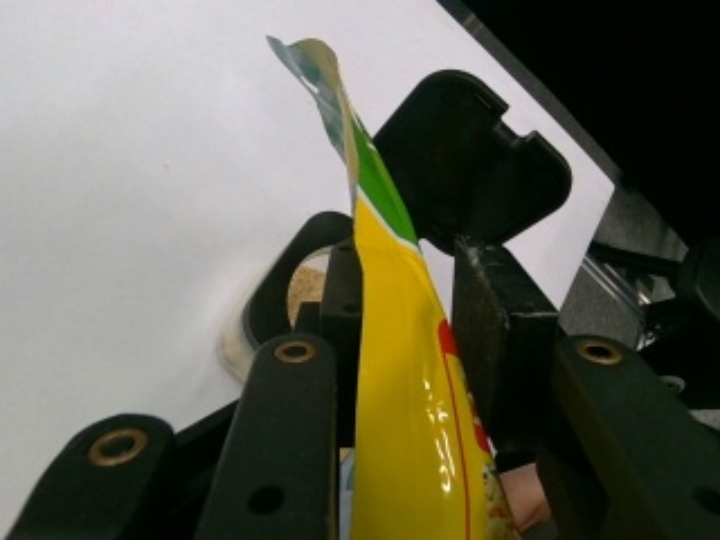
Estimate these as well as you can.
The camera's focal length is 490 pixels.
(1) Looking at this photo, what's the depth of the yellow snack bag at (x=401, y=372) (mm)?
Solution: 80 mm
(2) Looking at this photo, what's the depth of the small round container at (x=277, y=309) (mm)?
Solution: 200 mm
(3) Looking at this photo, what's the depth of the spot at pixel (x=388, y=138) (mm)?
Solution: 202 mm
(4) Looking at this photo, what's the depth of the black flip lid at (x=469, y=158) (mm)?
Solution: 192 mm
(5) Looking at this photo, what's the depth of the spot at pixel (x=34, y=361) (mm)?
Solution: 227 mm
(6) Looking at this photo, what's the depth of the spot at pixel (x=421, y=358) (mm)?
Solution: 83 mm
(7) Estimate the camera's range to the spot at pixel (x=291, y=154). Give it in mm.
Solution: 317 mm
